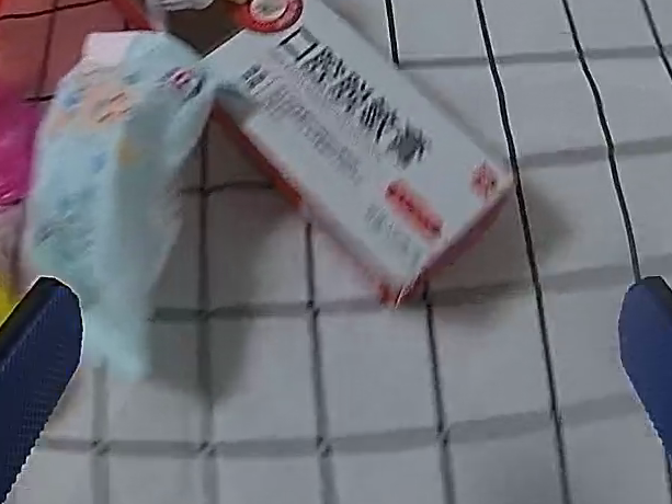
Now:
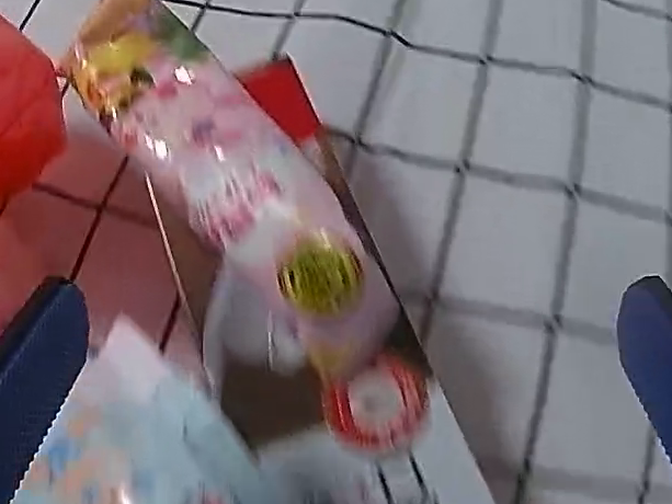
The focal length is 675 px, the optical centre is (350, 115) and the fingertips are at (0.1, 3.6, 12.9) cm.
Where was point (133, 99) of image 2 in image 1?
out of view
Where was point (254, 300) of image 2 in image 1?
out of view
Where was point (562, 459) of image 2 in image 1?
[423, 53]
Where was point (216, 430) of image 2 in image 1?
[173, 46]
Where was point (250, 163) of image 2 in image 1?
out of view
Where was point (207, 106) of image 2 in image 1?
out of view
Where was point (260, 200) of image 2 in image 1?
out of view
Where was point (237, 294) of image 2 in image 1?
out of view
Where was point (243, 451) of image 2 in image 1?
[194, 53]
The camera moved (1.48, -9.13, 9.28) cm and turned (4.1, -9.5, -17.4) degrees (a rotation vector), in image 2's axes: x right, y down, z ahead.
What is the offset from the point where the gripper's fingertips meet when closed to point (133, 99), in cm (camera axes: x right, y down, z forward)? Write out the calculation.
Same point in image 1: out of view, so can't triangulate
Depth ≈ 17.8 cm
Right of the camera ≈ -5.9 cm
Down from the camera ≈ -0.4 cm
From the fingertips = (right, down, depth) - fingertips = (-5.9, -0.4, 17.8) - (0.1, 3.6, 12.9) = (-6.0, -4.0, 4.9) cm
Between the fingers? no
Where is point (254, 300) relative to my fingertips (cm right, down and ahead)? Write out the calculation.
Same point in image 1: out of view, so can't triangulate
Depth ≈ 16.4 cm
Right of the camera ≈ -2.4 cm
Down from the camera ≈ 4.7 cm
From the fingertips = (right, down, depth) - fingertips = (-2.4, 4.7, 16.4) - (0.1, 3.6, 12.9) = (-2.5, 1.1, 3.5) cm
Between the fingers? no
